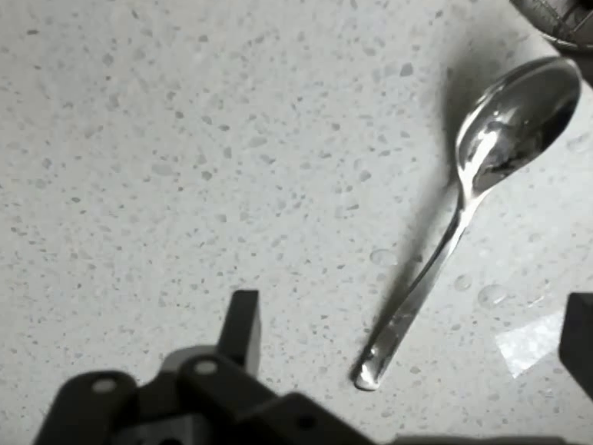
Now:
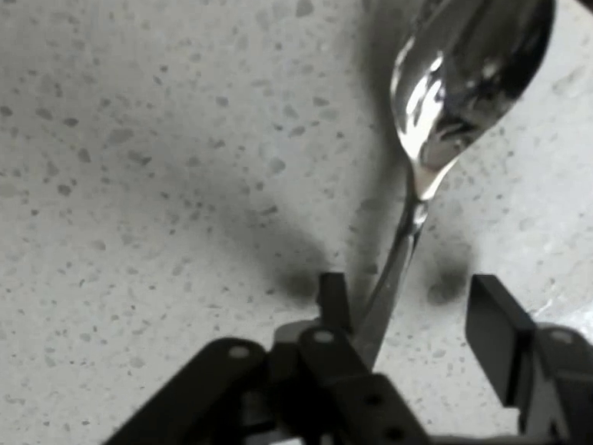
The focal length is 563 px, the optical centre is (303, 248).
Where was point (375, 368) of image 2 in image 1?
[406, 335]
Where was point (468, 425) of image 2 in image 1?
[468, 387]
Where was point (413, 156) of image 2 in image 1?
[466, 182]
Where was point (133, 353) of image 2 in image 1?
[226, 303]
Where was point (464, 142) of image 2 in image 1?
[503, 176]
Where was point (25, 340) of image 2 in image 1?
[147, 284]
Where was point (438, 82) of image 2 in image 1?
[491, 134]
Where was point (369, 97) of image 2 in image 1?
[439, 136]
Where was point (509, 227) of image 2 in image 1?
[522, 239]
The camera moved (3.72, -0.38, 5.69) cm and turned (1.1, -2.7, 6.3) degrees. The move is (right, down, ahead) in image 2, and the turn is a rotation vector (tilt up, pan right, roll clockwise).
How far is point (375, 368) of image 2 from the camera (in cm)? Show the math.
Same point in image 1: (406, 335)
Lens distortion: small
Without the rotation = (406, 335) rotated by (-1.1, 2.7, -6.3) degrees = (444, 334)
Disparity in x = 444 - 375 = 69 px
Pixels from centre = 444 - 303 = 141 px
Depth = (focal length · move right - pixels from centre · move ahead) / disparity = (563 · 3.72 - 141 · 5.69) / 69 = (2094.36 - 802.29) / 69 = 1292.07 / 69 = 18.7 cm
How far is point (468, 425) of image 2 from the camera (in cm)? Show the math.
Same point in image 1: (468, 387)
Lens distortion: small
Without the rotation = (468, 387) rotated by (-1.1, 2.7, -6.3) degrees = (513, 380)
Disparity in x = 513 - 468 = 45 px
Pixels from centre = 513 - 303 = 210 px
Depth = (focal length · move right - pixels from centre · move ahead) / disparity = (563 · 3.72 - 210 · 5.69) / 45 = (2094.36 - 1194.9) / 45 = 899.46 / 45 = 20.0 cm
